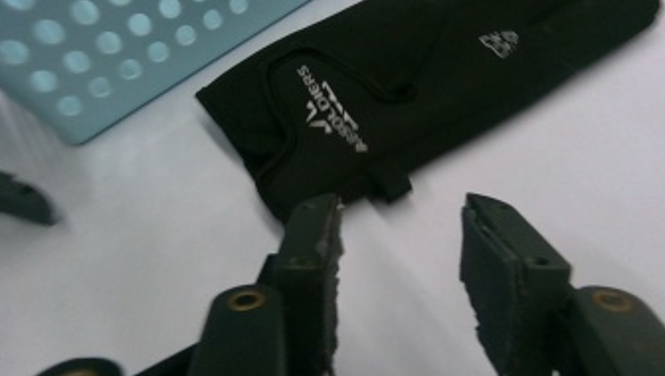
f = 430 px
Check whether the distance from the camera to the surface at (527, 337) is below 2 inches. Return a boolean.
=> false
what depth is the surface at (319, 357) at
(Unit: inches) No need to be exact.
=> 3 inches
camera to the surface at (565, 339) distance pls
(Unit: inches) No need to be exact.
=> 3 inches
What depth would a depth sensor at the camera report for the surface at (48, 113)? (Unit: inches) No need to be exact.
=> 8 inches
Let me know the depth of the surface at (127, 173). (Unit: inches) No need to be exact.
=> 8 inches
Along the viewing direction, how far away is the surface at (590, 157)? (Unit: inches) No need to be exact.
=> 6 inches
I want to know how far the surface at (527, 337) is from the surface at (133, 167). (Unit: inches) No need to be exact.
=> 7 inches
